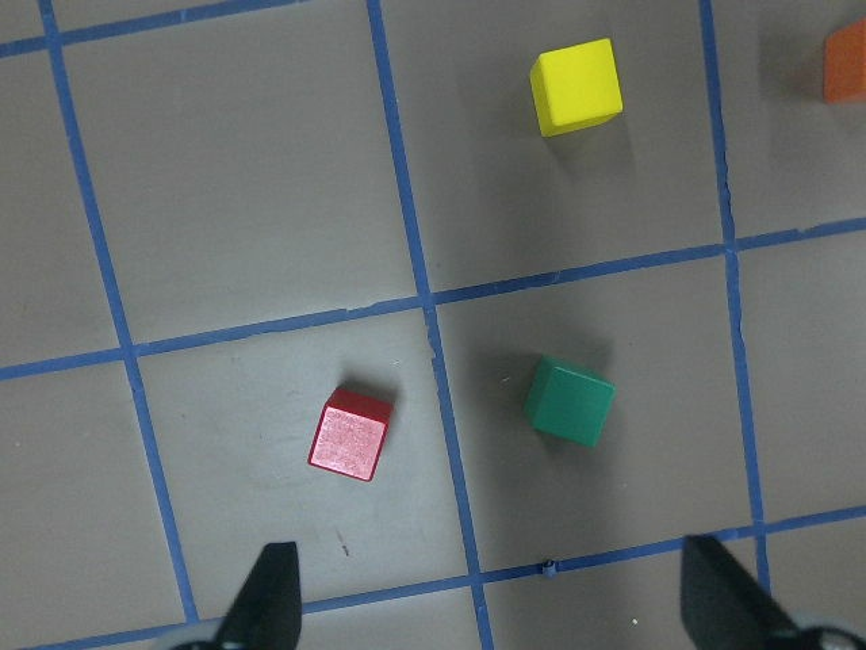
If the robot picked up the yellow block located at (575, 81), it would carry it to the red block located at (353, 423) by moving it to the left in the frame.
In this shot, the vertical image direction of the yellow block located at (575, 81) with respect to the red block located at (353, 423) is up.
